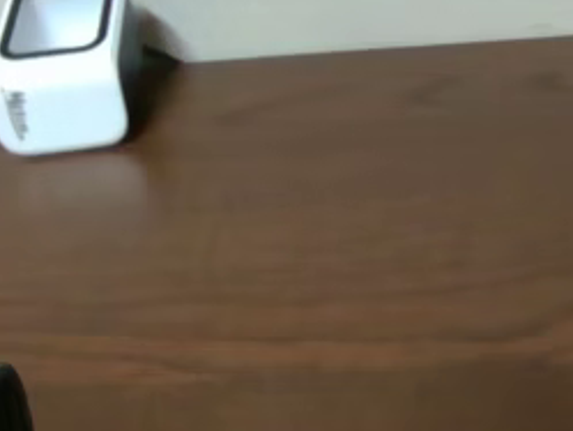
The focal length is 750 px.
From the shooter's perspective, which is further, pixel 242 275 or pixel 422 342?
pixel 242 275

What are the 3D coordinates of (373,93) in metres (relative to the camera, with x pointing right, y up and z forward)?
(0.064, 0.088, 0.533)

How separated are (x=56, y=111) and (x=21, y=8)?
0.300 ft

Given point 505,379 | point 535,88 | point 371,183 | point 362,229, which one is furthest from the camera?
point 535,88

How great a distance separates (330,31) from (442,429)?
37.9cm

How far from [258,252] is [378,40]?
0.261 meters

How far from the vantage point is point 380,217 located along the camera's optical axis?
16.05 inches

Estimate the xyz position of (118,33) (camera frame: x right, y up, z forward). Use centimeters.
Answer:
(-11.0, 12.2, 51.2)

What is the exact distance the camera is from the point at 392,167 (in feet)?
1.468

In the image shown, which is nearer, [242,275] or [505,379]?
[505,379]

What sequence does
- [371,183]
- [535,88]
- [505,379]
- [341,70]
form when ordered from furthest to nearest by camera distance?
[341,70] > [535,88] > [371,183] > [505,379]

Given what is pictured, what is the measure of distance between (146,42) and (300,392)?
0.388 metres

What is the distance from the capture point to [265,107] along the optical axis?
542 millimetres

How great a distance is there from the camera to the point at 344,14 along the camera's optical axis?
580 mm

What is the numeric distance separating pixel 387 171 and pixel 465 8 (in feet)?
0.639

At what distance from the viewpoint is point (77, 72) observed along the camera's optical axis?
491 millimetres

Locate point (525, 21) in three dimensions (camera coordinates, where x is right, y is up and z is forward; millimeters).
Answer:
(188, 152, 559)

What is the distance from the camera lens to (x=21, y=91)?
49.7 cm

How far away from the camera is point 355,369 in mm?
322

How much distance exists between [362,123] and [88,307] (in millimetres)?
212

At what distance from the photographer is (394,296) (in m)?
0.355

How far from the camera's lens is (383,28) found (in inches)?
22.88

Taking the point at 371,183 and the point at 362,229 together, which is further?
the point at 371,183
